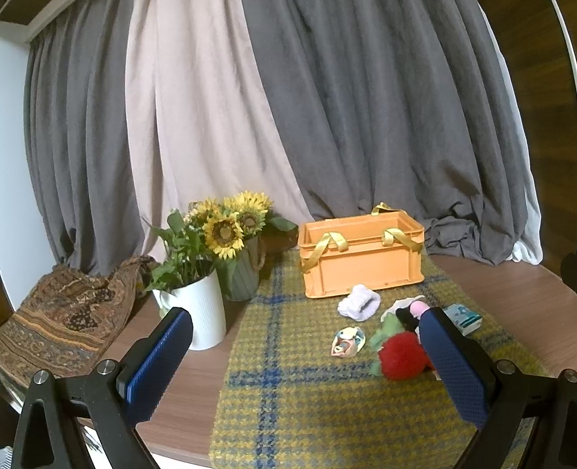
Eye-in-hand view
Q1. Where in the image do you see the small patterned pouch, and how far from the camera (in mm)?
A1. (345, 341), 426 mm

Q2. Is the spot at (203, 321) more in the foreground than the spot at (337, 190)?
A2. Yes.

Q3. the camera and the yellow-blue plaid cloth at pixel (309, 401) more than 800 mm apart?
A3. No.

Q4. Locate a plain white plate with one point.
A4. No plain white plate in view, so I can't say.

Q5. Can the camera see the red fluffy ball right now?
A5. Yes.

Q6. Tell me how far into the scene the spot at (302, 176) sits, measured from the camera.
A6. Approximately 775 mm.

